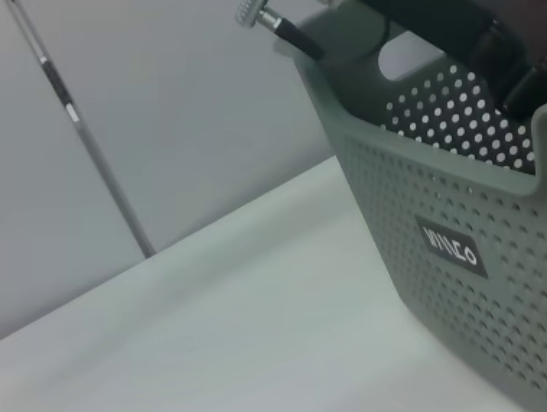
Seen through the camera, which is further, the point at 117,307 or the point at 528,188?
the point at 117,307

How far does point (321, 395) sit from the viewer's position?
1.753 feet

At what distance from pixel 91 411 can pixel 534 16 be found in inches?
15.85

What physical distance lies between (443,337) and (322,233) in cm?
22.5

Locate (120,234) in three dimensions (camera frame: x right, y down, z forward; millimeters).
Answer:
(-147, 28, 832)

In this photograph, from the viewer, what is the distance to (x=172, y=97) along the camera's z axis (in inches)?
31.69

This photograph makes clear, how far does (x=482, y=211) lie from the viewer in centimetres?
36.7

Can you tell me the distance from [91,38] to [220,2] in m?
0.12

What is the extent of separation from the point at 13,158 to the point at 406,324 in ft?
1.33

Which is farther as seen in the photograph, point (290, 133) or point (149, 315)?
point (290, 133)

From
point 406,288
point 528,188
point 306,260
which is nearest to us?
point 528,188

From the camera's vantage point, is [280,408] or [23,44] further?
[23,44]

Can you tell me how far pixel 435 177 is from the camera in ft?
1.29

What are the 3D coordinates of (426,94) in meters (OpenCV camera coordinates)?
(0.100, -0.073, 0.582)

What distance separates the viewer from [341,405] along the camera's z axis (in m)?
0.52

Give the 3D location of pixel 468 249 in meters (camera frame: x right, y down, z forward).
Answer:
(0.088, 0.020, 0.403)

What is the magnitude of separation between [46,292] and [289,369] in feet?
1.13

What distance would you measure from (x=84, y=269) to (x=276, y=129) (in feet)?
0.75

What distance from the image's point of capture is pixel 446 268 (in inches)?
17.41

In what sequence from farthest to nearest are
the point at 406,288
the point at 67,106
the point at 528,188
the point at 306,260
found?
the point at 67,106
the point at 306,260
the point at 406,288
the point at 528,188

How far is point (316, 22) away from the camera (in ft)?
1.74

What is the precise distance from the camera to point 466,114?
0.59 m

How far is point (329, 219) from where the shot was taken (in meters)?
0.74
